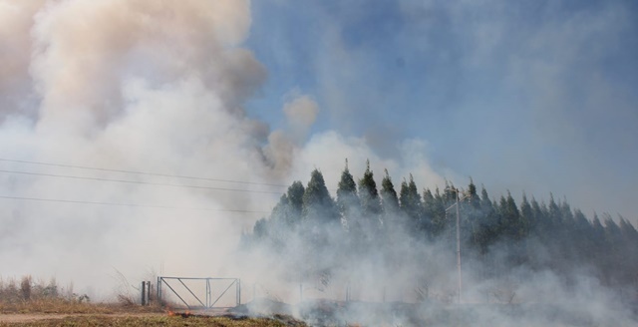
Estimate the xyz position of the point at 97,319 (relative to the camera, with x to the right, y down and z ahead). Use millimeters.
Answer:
(-8598, 6048, 19875)

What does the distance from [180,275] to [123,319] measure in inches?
747

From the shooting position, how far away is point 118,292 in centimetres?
3059

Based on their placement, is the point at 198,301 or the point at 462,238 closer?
the point at 198,301

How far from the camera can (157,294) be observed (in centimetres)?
2880

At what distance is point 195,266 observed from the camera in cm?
4056

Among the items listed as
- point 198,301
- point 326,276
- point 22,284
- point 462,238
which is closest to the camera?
point 22,284

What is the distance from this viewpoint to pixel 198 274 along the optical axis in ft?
130

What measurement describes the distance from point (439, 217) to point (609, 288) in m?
14.6

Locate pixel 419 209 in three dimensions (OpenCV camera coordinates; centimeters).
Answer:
(862, 399, 4412)

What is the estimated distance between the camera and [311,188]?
1560 inches

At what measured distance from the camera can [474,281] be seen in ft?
148

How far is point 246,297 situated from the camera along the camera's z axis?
35.9 meters

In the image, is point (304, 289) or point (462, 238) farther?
point (462, 238)

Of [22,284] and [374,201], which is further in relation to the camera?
[374,201]

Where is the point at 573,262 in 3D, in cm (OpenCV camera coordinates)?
(2416, 941, 4862)

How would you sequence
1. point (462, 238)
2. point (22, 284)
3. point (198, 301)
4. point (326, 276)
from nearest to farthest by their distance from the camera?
point (22, 284)
point (198, 301)
point (326, 276)
point (462, 238)

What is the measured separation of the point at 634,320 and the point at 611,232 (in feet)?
97.9

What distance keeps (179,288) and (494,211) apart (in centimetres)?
3102

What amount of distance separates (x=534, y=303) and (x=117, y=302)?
2700 cm

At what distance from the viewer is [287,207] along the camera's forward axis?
41.8m

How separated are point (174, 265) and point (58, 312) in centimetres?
1677

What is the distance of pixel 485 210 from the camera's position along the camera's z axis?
50.0 m
